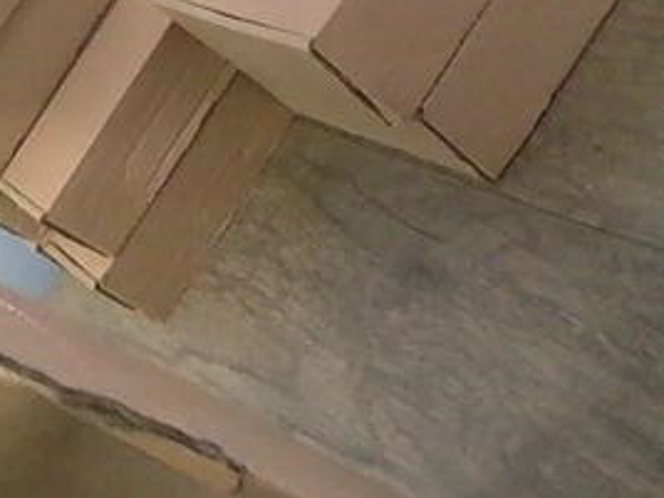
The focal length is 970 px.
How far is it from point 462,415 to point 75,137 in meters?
0.288

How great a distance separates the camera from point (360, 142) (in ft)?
1.837

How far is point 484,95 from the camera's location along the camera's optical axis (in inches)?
17.67

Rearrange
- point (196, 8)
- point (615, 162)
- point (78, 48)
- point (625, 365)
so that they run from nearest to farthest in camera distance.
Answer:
1. point (625, 365)
2. point (615, 162)
3. point (196, 8)
4. point (78, 48)

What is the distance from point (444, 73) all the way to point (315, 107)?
12.1 cm

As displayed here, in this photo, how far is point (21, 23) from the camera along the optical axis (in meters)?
0.602

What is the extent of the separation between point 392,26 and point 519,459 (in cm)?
18.7

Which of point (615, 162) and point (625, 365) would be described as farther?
point (615, 162)

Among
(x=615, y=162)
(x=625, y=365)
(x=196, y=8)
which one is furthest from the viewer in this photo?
(x=196, y=8)

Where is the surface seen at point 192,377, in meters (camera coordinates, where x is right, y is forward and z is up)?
(-0.080, 0.562, -0.073)

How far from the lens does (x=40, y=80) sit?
62.0 centimetres

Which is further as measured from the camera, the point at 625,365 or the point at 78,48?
the point at 78,48

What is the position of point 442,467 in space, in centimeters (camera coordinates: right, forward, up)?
(4.6, 41.8, -9.0)

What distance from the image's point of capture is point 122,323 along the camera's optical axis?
2.103ft

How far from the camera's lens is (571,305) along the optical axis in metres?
0.411

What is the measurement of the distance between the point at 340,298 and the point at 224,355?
8.6 centimetres

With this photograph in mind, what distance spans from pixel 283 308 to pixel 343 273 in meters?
0.042

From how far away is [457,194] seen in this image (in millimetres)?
487

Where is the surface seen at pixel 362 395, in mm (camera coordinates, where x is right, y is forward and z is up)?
(14, 468, -68)

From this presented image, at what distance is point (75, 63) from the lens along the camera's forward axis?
0.624 meters

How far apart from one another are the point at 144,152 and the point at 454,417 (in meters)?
0.253

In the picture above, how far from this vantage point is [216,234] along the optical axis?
0.609 meters

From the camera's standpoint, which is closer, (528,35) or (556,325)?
(556,325)
